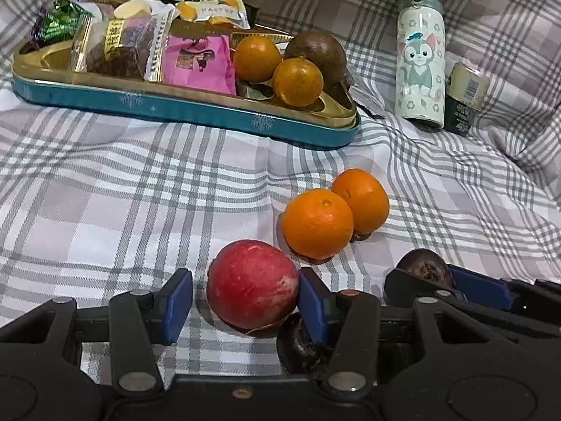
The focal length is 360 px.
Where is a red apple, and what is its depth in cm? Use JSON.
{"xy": [252, 283], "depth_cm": 13.6}
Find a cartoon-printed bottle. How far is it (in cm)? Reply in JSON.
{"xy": [420, 59], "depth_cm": 36.6}
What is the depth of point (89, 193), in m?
0.194
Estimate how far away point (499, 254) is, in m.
0.254
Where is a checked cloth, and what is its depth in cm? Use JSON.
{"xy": [50, 193], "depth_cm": 18.5}
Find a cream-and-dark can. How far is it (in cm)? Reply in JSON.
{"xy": [465, 97], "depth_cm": 38.4}
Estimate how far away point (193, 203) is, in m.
0.211
